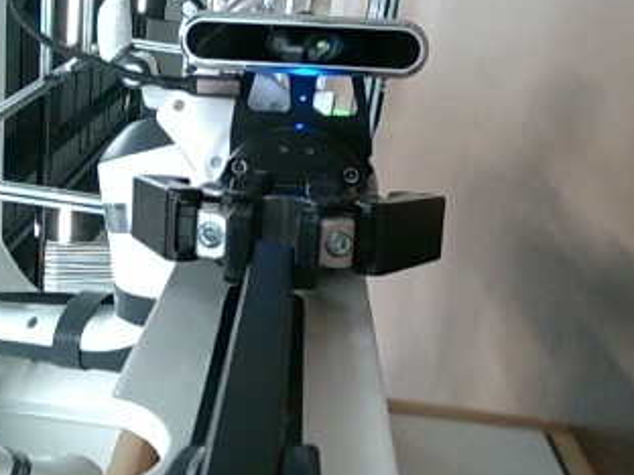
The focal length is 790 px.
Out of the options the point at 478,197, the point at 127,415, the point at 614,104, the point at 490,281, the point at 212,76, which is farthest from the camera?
the point at 478,197

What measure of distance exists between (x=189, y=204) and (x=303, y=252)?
0.170 ft

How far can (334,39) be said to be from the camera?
1.018 feet

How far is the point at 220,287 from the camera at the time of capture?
0.26m

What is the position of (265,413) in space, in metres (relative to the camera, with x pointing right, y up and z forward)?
(-0.011, -0.036, 0.162)

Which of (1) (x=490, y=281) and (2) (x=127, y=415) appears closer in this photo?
(2) (x=127, y=415)

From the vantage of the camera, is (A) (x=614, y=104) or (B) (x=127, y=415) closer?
(B) (x=127, y=415)

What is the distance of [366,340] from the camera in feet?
0.77

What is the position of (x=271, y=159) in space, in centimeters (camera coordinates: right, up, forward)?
(-1.8, 3.0, 30.2)

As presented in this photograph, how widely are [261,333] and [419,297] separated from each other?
624 mm

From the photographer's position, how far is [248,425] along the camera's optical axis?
15.8 centimetres

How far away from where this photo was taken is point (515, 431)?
0.36m

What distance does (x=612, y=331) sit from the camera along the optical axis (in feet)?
1.20

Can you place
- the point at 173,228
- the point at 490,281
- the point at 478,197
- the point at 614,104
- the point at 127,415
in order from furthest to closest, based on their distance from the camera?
the point at 478,197 → the point at 490,281 → the point at 614,104 → the point at 173,228 → the point at 127,415

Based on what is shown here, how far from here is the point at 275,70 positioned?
30.9 cm

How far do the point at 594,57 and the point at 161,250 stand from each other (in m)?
0.27

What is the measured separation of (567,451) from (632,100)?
0.545 ft

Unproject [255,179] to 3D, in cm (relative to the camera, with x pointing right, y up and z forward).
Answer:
(-2.3, 2.1, 29.0)

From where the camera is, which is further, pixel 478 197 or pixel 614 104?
pixel 478 197

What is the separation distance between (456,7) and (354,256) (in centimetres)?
61.9

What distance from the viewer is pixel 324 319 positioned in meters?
0.24

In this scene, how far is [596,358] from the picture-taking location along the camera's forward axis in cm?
37.8

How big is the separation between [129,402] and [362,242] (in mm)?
104
